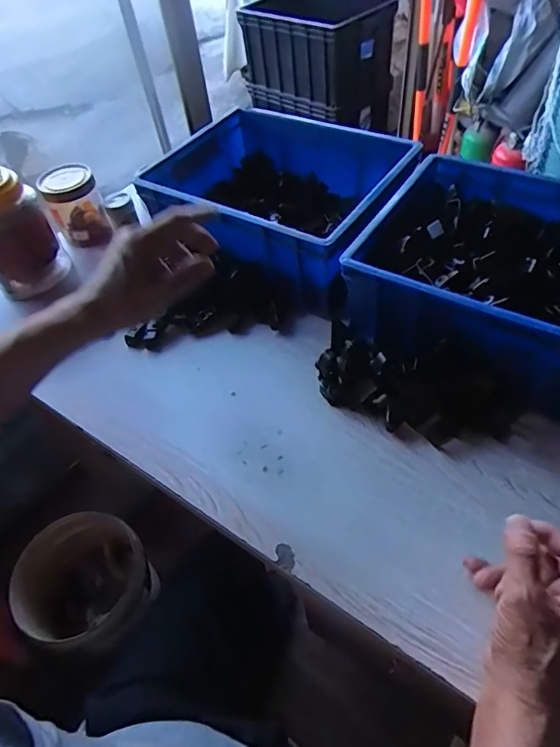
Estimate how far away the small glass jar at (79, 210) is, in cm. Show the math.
Edge pixels: (58, 166), (89, 248)
Actual size ≈ 14.2 cm
Apparent size = √((89 − 58)² + (248 − 166)²) = 88 px
Focal length ≈ 480 px
Depth = focal length × actual size ÷ apparent size = 480 × 14.2 ÷ 88 = 77.5 cm
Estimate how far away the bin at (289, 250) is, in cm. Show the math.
Edge pixels: (133, 181), (328, 298)
Actual size ≈ 34.4 cm
Apparent size = √((328 − 133)² + (298 − 181)²) = 227 px
Depth = focal length × actual size ÷ apparent size = 480 × 34.4 ÷ 227 = 72.7 cm
